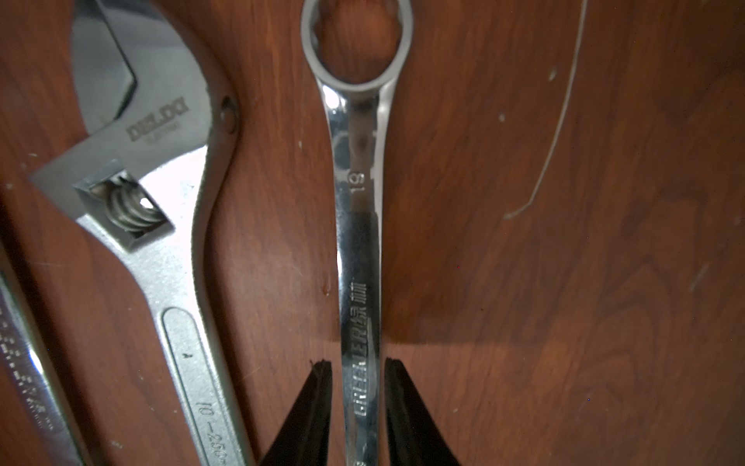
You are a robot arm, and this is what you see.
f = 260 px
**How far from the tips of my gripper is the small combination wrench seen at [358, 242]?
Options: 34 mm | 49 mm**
49 mm

